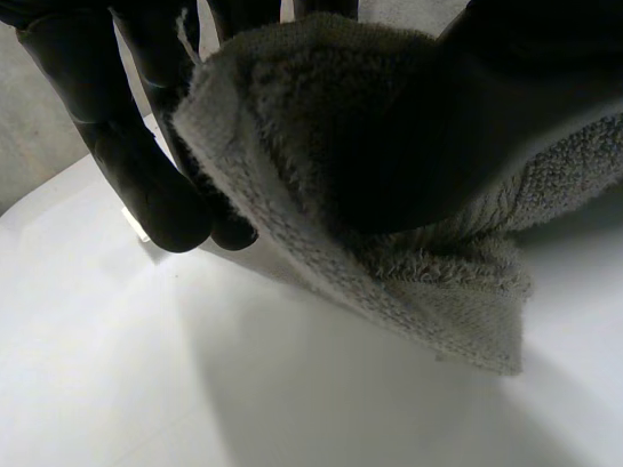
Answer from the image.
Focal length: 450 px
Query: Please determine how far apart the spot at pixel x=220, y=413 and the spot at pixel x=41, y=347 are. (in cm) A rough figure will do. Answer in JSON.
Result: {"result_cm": 16}
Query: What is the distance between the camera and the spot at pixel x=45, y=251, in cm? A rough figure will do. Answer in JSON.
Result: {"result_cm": 39}
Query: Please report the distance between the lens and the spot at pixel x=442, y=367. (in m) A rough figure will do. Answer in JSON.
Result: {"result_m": 0.13}
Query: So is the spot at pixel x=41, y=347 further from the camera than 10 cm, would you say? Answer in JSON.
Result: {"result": true}
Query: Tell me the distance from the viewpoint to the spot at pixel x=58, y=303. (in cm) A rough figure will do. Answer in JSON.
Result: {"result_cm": 29}
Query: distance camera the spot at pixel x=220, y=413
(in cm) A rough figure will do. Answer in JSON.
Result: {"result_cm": 16}
